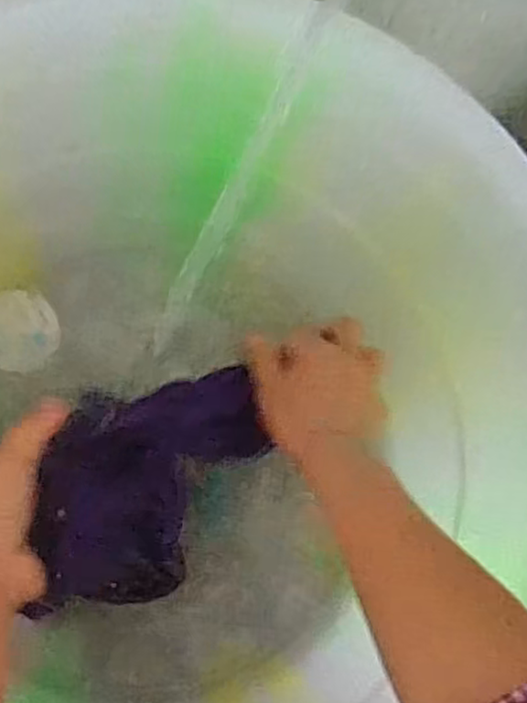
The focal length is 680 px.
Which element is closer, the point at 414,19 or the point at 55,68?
the point at 55,68

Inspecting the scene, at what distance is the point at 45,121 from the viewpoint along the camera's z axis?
1.474 ft

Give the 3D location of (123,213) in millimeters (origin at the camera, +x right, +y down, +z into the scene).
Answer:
(-109, -98, 529)

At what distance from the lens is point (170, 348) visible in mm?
533

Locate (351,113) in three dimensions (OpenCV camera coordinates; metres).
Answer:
(0.049, -0.139, 0.469)

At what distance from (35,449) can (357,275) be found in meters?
0.275

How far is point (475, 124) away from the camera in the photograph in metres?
0.442

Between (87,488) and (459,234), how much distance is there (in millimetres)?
286

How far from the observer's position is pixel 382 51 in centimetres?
43.9

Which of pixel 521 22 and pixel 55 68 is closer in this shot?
pixel 55 68

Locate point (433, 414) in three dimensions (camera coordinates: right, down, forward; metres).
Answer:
(0.123, 0.052, 0.533)

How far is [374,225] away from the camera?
20.06 inches

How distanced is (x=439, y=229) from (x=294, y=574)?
274 mm

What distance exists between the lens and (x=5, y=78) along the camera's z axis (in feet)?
1.357

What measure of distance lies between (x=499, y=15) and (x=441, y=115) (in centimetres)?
6.4

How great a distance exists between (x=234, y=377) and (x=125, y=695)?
26.2cm

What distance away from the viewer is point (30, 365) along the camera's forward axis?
510mm

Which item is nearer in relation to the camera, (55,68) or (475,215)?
(55,68)

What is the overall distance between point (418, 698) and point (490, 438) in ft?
0.726

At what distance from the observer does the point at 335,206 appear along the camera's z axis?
513 millimetres

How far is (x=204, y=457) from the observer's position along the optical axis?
451 millimetres
